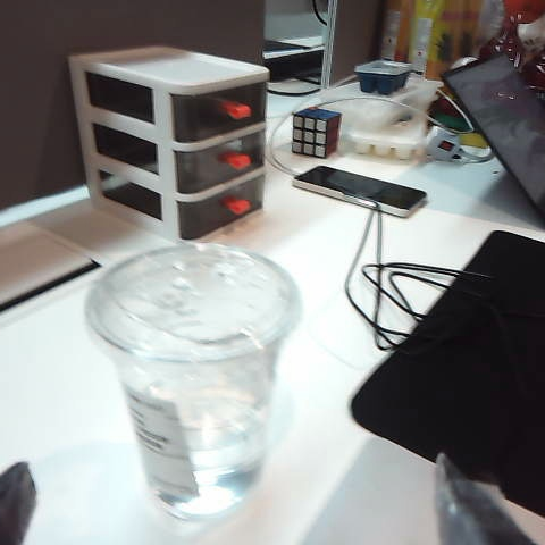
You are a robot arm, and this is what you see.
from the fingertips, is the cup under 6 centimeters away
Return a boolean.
false
